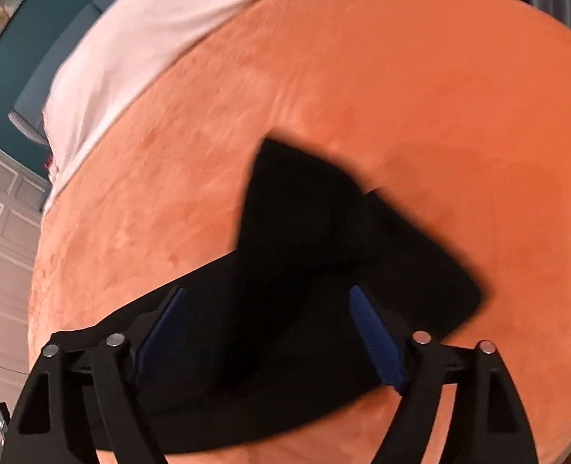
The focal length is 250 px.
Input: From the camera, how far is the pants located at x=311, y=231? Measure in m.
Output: 0.176 m.
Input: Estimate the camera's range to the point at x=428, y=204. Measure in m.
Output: 0.157 m.
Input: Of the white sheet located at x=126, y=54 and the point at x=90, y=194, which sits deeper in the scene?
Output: The white sheet located at x=126, y=54.
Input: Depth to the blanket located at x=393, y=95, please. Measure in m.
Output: 0.205 m.
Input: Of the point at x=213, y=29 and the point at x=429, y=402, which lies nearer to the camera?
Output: The point at x=429, y=402.
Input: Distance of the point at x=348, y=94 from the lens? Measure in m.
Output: 0.232 m.
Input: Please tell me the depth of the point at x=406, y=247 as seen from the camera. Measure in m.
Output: 0.150 m.
